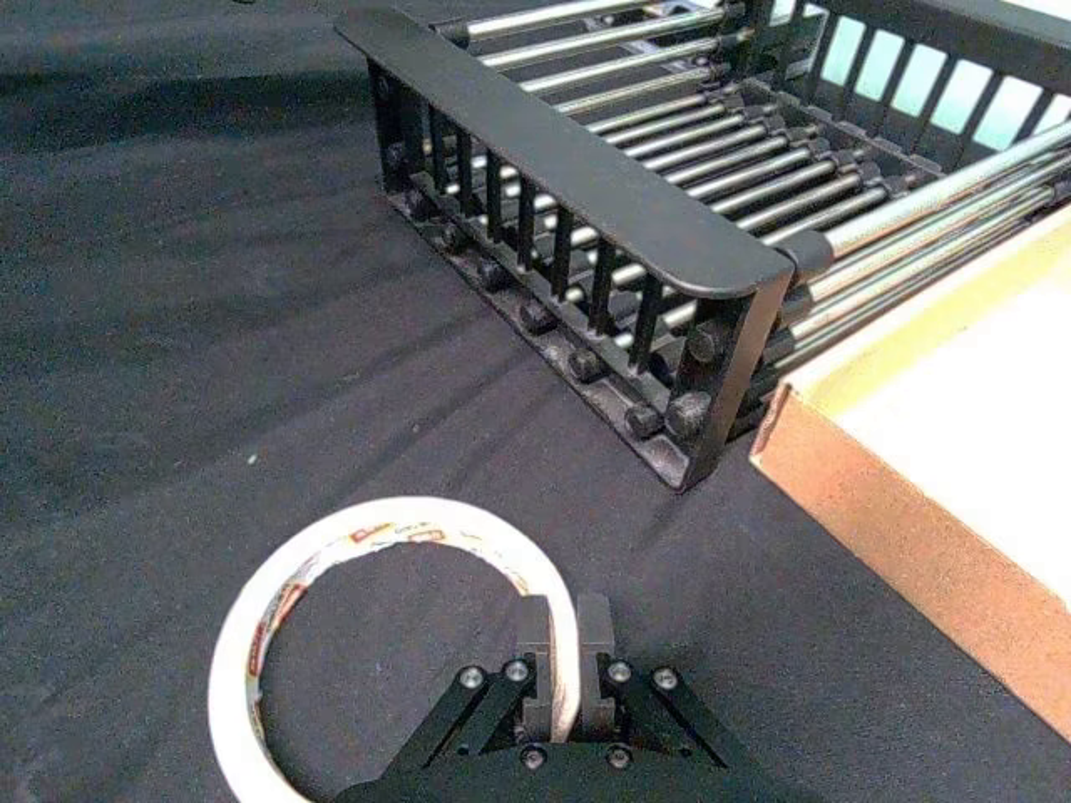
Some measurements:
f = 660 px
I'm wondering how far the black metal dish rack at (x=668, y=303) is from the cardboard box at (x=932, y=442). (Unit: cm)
10.7

